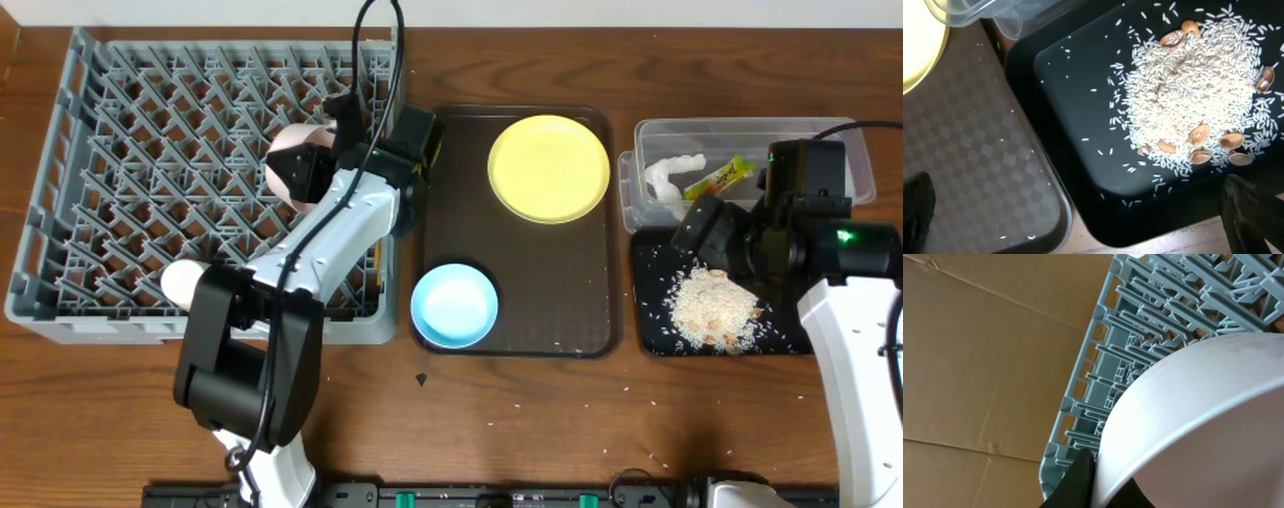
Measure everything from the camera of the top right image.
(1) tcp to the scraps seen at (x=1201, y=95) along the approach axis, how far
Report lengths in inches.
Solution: roughly 5.7in
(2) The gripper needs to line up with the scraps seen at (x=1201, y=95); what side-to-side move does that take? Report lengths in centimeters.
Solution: right by 10.5cm
